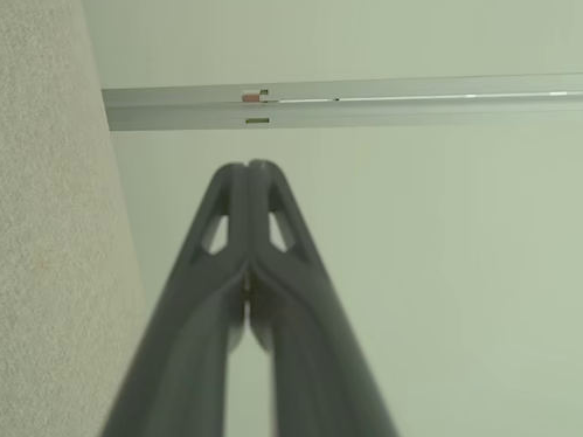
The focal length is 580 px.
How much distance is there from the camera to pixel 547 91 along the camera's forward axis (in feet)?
2.549

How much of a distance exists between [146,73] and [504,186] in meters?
0.545

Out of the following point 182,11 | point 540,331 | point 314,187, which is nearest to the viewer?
point 182,11

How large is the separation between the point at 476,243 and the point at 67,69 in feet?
2.422

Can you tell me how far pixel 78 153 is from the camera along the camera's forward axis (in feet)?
1.291

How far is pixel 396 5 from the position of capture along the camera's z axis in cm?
71.8

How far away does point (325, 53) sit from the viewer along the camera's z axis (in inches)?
29.86

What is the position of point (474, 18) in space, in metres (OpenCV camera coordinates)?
(0.231, -0.254, 0.726)

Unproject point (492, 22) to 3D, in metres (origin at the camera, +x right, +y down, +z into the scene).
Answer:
(0.253, -0.248, 0.729)

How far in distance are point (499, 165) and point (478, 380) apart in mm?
477

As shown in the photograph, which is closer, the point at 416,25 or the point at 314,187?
the point at 416,25

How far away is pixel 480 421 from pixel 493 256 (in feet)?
1.413

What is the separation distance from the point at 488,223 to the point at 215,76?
1.554 feet

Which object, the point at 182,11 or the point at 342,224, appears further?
the point at 342,224

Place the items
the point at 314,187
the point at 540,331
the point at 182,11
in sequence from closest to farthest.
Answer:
1. the point at 182,11
2. the point at 314,187
3. the point at 540,331

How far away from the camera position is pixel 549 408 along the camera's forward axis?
120.4 cm

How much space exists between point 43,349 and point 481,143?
0.673m

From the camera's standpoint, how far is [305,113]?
2.644 feet

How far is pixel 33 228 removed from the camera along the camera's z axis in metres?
0.318

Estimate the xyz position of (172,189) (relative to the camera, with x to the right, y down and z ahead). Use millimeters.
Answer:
(-189, -46, 897)

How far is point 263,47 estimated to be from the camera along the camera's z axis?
75.2 centimetres

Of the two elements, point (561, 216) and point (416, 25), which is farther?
point (561, 216)

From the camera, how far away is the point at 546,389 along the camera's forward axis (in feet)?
3.830
